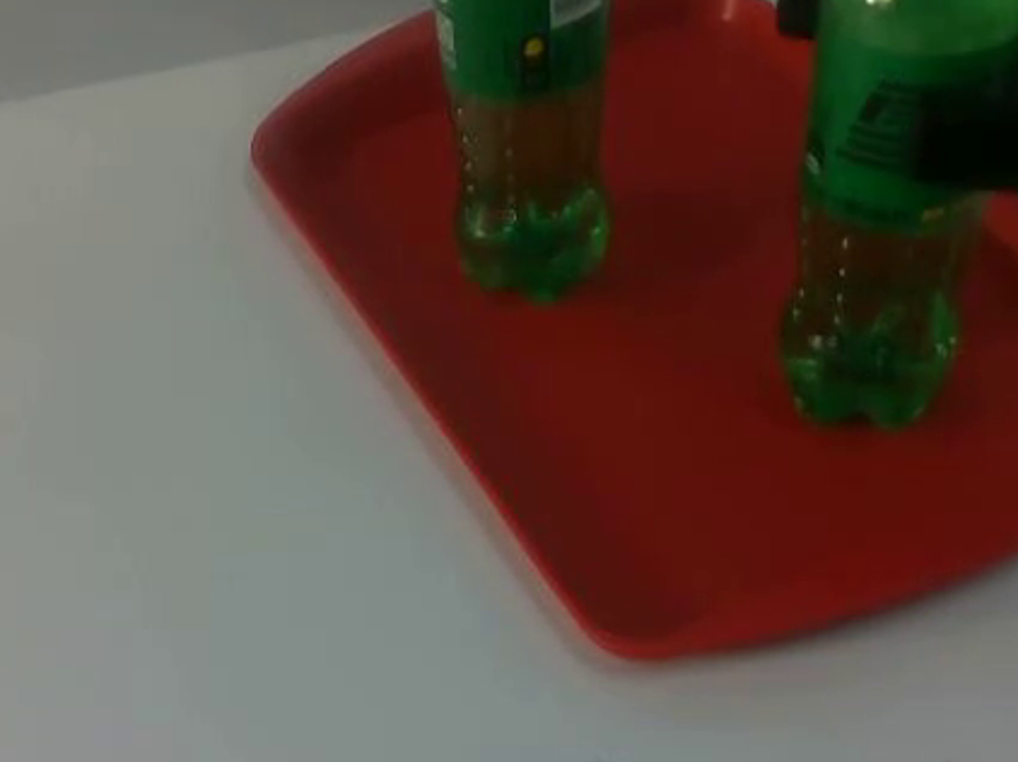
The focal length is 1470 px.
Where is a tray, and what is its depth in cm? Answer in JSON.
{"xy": [621, 418], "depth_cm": 54.7}
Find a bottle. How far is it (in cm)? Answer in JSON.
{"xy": [872, 329], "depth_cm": 50.2}
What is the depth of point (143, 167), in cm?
66.9
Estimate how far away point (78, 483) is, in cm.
54.7
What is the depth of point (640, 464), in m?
0.532
